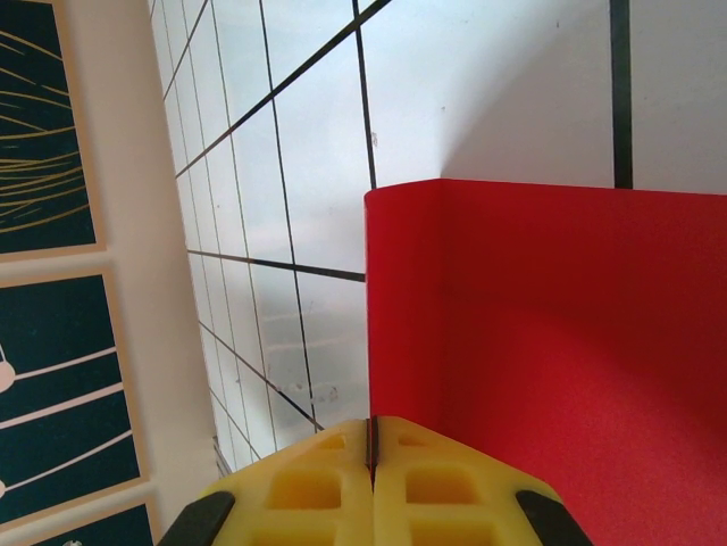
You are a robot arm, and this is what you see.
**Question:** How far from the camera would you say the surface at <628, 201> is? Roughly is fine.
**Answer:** I'd estimate 9 centimetres.

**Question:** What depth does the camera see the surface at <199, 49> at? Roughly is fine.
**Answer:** About 38 centimetres.

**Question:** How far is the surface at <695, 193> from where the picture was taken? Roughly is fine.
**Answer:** It's roughly 8 centimetres from the lens.

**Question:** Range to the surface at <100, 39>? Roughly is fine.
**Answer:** Depth: 59 centimetres.

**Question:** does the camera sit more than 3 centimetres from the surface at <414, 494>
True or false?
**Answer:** true

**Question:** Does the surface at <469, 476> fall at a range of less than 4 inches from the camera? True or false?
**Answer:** true

